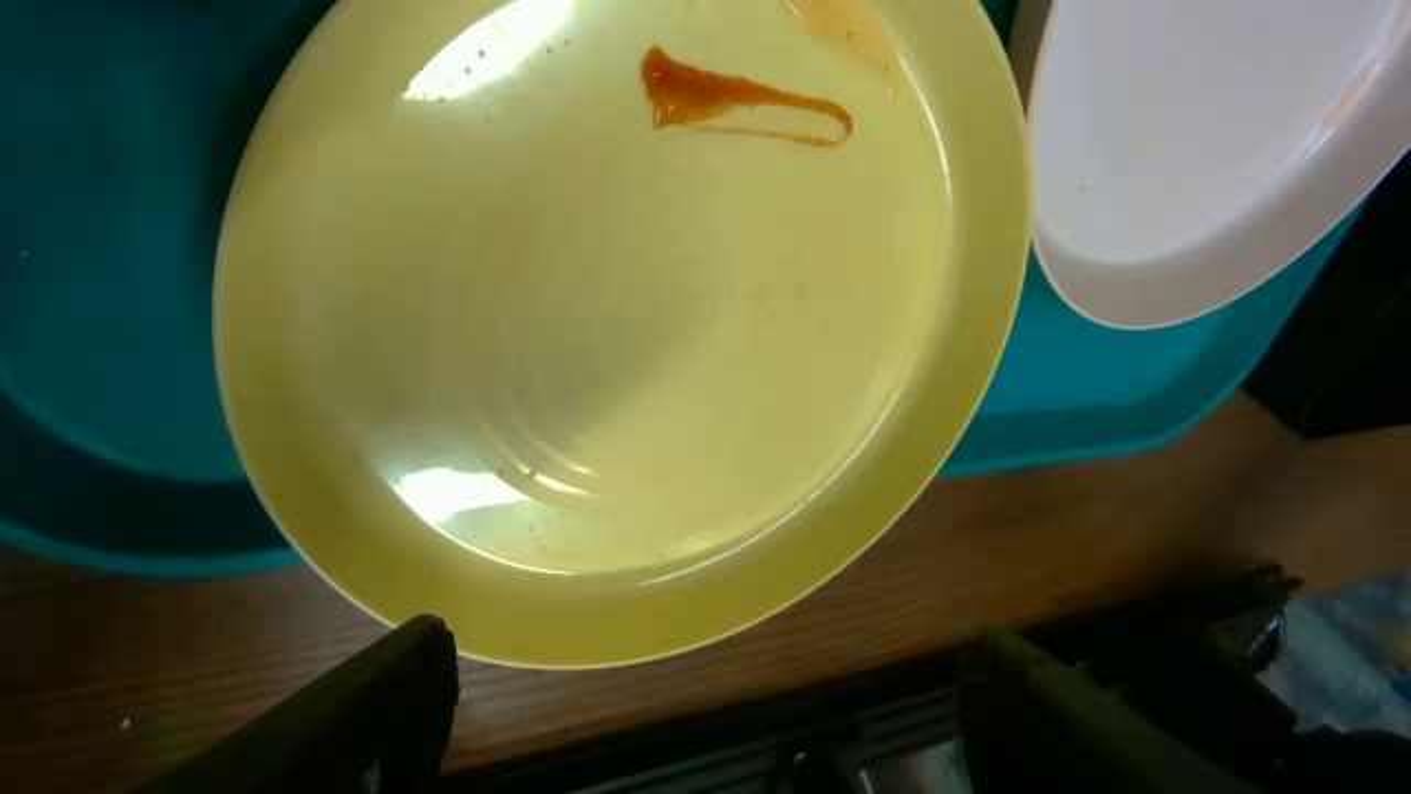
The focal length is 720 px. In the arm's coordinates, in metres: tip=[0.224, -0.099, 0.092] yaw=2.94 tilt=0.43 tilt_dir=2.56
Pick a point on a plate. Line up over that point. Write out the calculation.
Plate: pixel (609, 334)
Where the gripper would land: (548, 327)
Offset right in the picture ≈ 0.014 m
Offset up in the picture ≈ -0.004 m
Picture right, in the arm's axes = (cos(yaw), sin(yaw)) = (cos(2.94), sin(2.94)) = (-0.980, 0.200)
Picture up, in the arm's axes = (-sin(yaw), cos(yaw)) = (-0.200, -0.980)
Move = offset right · picture right + offset up · picture up = 0.014 · (-0.980, 0.200) + (-0.004) · (-0.200, -0.980) = (-0.013, 0.007) m
Target = tip + move = (0.224, -0.099) + (-0.013, 0.007) = (0.211, -0.092) m
Length of the move = √((-0.013)² + 0.007²) = 0.015 m
Lined up already (within 0.02 m)? 0.015 < 0.02, so yes
